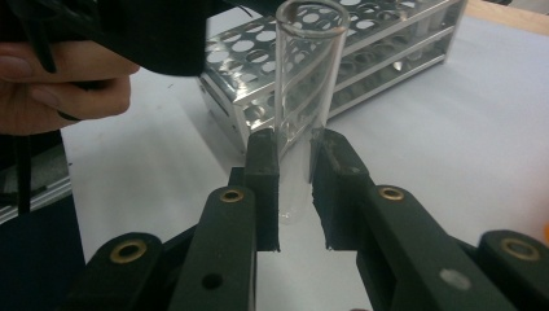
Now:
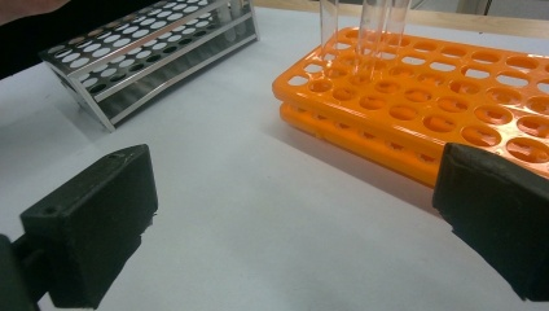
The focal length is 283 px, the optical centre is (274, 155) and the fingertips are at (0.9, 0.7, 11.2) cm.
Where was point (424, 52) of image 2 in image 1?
out of view
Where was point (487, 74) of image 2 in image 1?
out of view
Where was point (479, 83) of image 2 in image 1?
out of view
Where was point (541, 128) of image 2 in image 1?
out of view
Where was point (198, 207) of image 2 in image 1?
out of view
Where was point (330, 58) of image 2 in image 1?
out of view
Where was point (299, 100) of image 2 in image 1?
out of view
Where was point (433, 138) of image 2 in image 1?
out of view
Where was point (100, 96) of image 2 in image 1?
[254, 130]
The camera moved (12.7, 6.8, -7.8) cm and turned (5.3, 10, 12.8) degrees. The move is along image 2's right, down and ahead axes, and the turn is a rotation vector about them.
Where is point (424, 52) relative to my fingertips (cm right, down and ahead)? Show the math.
Match in image 1: out of view, so can't triangulate
Depth ≈ 23.3 cm
Right of the camera ≈ 12.5 cm
Down from the camera ≈ -8.6 cm
Offset = (right, down, depth) − fingertips = (12.5, -8.6, 23.3) − (0.9, 0.7, 11.2) = (11.6, -9.3, 12.1) cm
Between the fingers? no
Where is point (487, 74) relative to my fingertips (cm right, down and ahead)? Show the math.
Match in image 1: out of view, so can't triangulate
Depth ≈ 20.7 cm
Right of the camera ≈ 15.8 cm
Down from the camera ≈ -6.0 cm
Offset = (right, down, depth) − fingertips = (15.8, -6.0, 20.7) − (0.9, 0.7, 11.2) = (14.9, -6.7, 9.5) cm
Between the fingers? no
